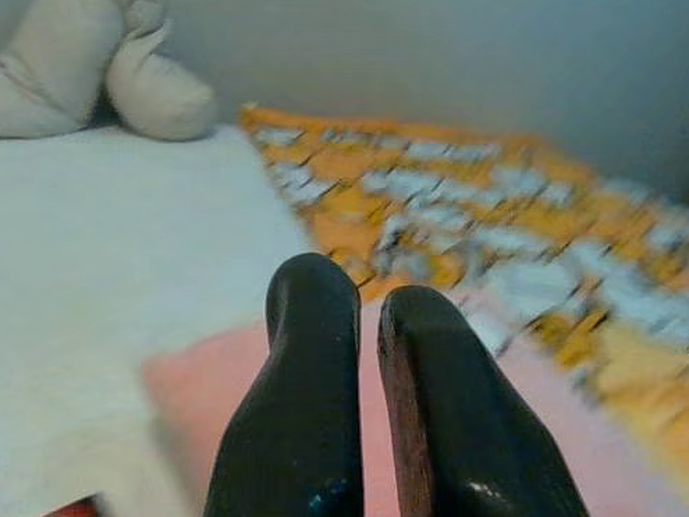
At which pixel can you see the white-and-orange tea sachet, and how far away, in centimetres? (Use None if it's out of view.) None
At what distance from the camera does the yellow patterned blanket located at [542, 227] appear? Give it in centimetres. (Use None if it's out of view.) about 90.5 cm
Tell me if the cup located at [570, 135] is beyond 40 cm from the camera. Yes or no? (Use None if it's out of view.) None
